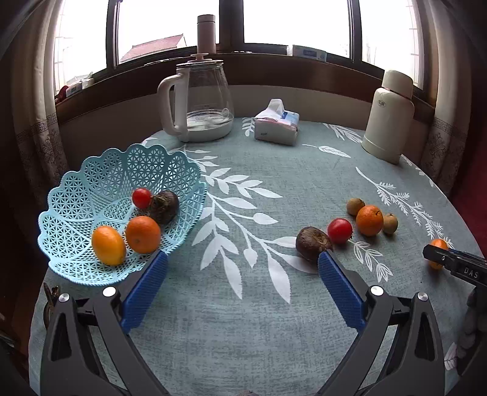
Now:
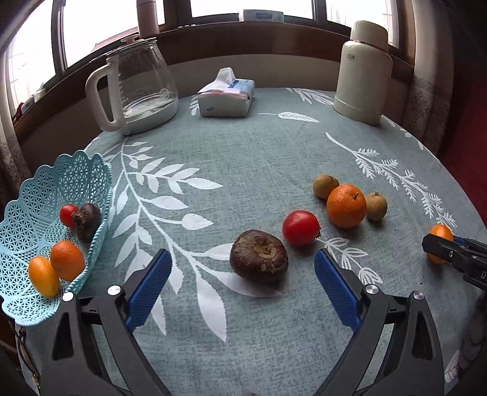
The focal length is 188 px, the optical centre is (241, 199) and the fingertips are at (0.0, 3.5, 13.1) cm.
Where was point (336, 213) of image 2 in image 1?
[363, 224]
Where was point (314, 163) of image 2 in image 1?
[347, 189]
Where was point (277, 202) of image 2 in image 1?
[322, 213]
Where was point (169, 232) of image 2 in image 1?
[243, 224]
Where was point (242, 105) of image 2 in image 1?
[292, 136]
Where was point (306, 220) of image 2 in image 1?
[344, 224]
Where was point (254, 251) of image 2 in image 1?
[314, 239]
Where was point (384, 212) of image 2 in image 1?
[395, 228]
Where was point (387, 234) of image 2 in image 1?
[397, 244]
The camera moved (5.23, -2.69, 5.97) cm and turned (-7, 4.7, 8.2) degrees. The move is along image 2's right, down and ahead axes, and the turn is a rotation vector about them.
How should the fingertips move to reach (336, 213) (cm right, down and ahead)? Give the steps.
Match in image 1: (363, 224)
Lens distortion: large, but it mostly cancels out here
With the camera's turn undone = (363, 224) rotated by (7, -4.7, -8.2) degrees = (342, 185)
Disparity in y = 185 − 213 = -28 px
Pixels from centre = 185 − 199 = -14 px
Depth = (focal length × move down − pixels from centre × move ahead) ÷ disparity = (188 × (-2.69) − (-14) × 5.97) ÷ (-28) = (-505.72 − (-83.58)) ÷ (-28) = -422.14 ÷ (-28) = 15.1 cm
Right of the camera ≈ 8.4 cm
Down from the camera ≈ 1.2 cm
From the fingertips = (right, down, depth) − fingertips = (8.4, 1.2, 15.1) − (0.0, 3.5, 13.1) = (8.4, -2.3, 2.0) cm
Between the fingers? no
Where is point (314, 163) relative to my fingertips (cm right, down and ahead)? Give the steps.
Match in image 1: (347, 189)
Lens distortion: too large to triangulate
Depth ≈ 22.0 cm
Right of the camera ≈ 9.1 cm
Down from the camera ≈ -4.6 cm
From the fingertips = (right, down, depth) − fingertips = (9.1, -4.6, 22.0) − (0.0, 3.5, 13.1) = (9.1, -8.1, 8.9) cm
Between the fingers? no
